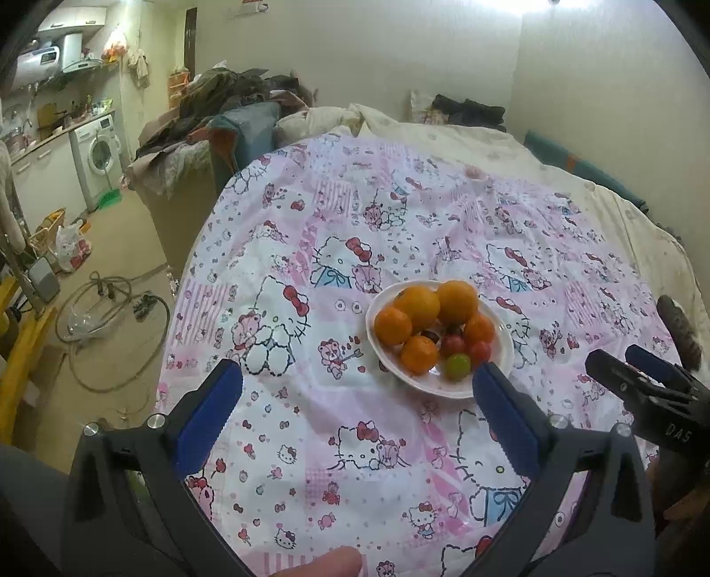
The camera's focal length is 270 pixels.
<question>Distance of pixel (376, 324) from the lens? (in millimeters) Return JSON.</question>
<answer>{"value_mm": 307}</answer>
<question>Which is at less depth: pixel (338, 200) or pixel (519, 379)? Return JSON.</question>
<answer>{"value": "pixel (519, 379)"}</answer>
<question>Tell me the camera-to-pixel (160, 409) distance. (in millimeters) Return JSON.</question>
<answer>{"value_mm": 240}</answer>
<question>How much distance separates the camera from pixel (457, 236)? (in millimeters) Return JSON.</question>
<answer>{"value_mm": 516}</answer>
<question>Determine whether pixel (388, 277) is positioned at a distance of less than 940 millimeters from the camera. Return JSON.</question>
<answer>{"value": true}</answer>
